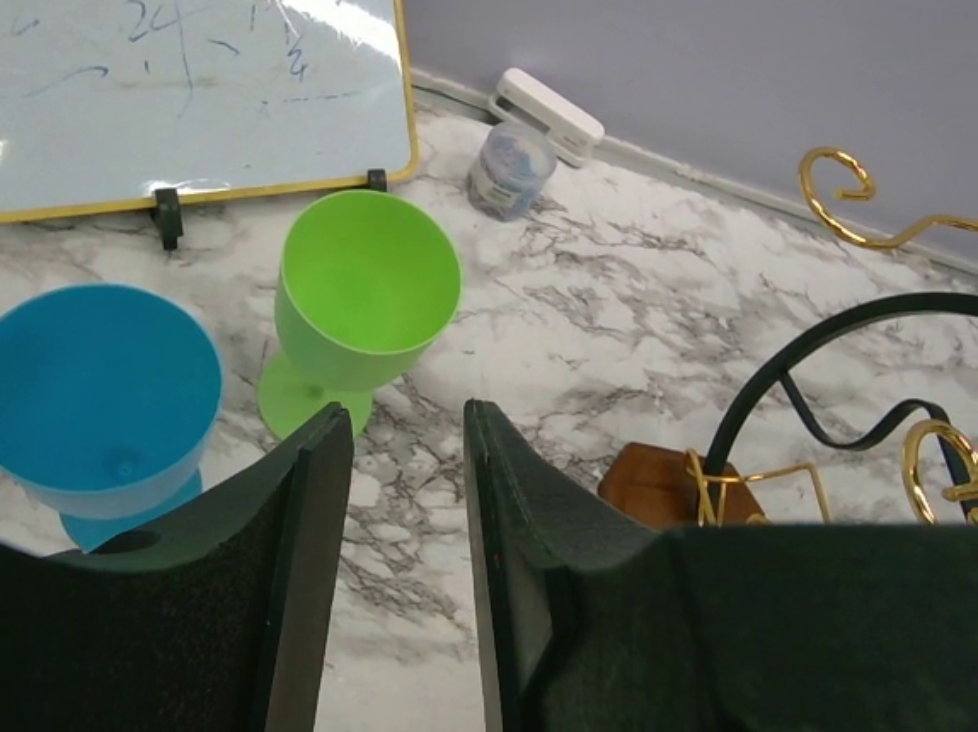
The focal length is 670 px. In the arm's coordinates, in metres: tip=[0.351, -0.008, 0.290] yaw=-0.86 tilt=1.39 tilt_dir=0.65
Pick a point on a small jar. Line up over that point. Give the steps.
Small jar: pixel (510, 171)
Going straight down, the gripper lands at: (268, 588)
Offset right in the picture ~ 0.139 m
Offset up in the picture ~ 0.295 m
Picture right, in the arm's axes = (cos(yaw), sin(yaw)) = (cos(-0.86), sin(-0.86)) = (0.652, -0.758)
Picture up, in the arm's axes = (-sin(yaw), cos(yaw)) = (0.758, 0.652)
Move = offset right * picture right + offset up * picture up = 0.139 * (0.652, -0.758) + 0.295 * (0.758, 0.652) = (0.314, 0.087) m
Goal = tip + move = (0.351, -0.008) + (0.314, 0.087) = (0.665, 0.079) m
Length of the move = sqrt(0.314**2 + 0.087**2) = 0.326 m
Lined up to begin with (within 0.02 m)? 0.326 >= 0.02, so no
